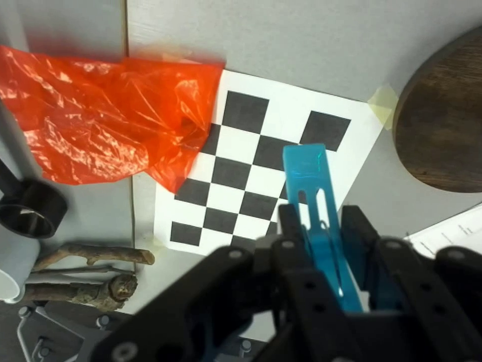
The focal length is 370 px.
Input: how wide the orange-red bag located at (x=114, y=118) is? (Unit: centimetres) Just the number.
Output: 18
Input: What's the straight distance from the light-blue plastic clothespin located at (x=304, y=157) over to the orange-red bag located at (x=114, y=118)? (Unit: centimetres) Just the number.
Output: 24
Input: Depth estimate for the light-blue plastic clothespin, please. (Unit: centimetres) Just the number.
Output: 18
